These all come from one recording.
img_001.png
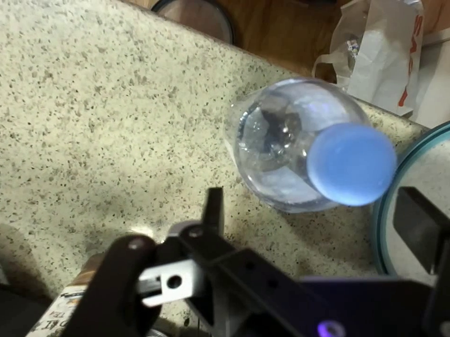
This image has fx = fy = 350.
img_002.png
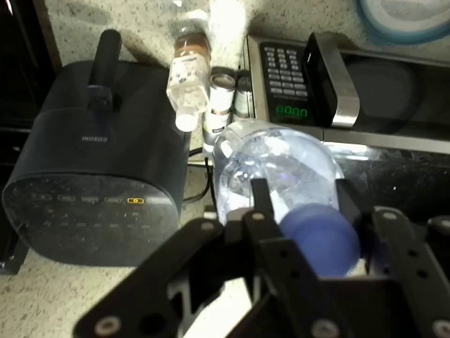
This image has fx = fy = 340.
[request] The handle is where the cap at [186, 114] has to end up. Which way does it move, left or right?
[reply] left
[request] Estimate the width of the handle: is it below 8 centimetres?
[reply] yes
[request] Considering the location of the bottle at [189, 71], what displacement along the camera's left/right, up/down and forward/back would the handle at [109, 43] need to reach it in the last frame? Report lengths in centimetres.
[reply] right 13.1, down 5.4, back 2.6
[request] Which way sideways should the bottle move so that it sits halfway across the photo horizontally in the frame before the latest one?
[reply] left
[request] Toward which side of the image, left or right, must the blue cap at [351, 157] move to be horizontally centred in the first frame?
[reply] left
